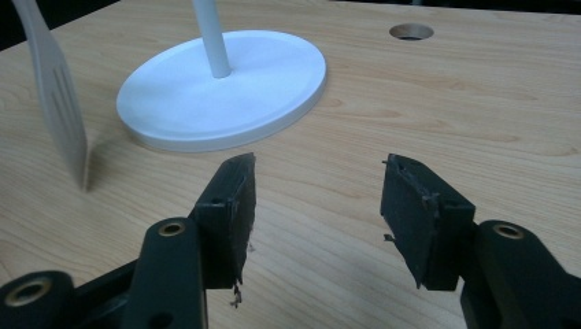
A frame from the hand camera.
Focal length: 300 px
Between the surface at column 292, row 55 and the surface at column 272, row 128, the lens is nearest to the surface at column 272, row 128.
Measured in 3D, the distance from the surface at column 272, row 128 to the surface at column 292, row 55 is 4.5 inches.
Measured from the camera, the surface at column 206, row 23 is 10.3 inches away.
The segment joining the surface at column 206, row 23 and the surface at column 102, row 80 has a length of 6.7 inches.
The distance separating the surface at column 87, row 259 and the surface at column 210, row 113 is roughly 5.5 inches.
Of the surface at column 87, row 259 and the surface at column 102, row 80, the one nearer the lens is the surface at column 87, row 259.
